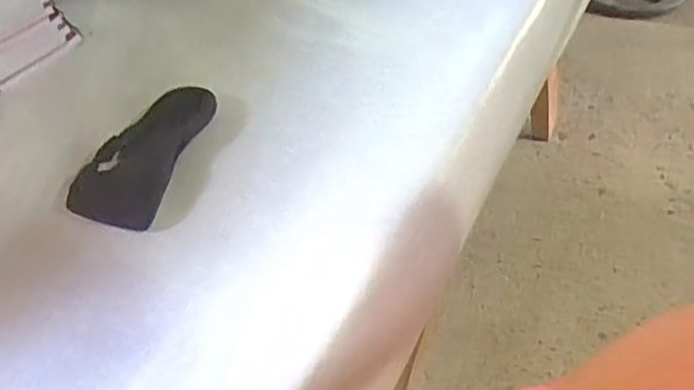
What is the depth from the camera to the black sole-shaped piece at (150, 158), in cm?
40.9
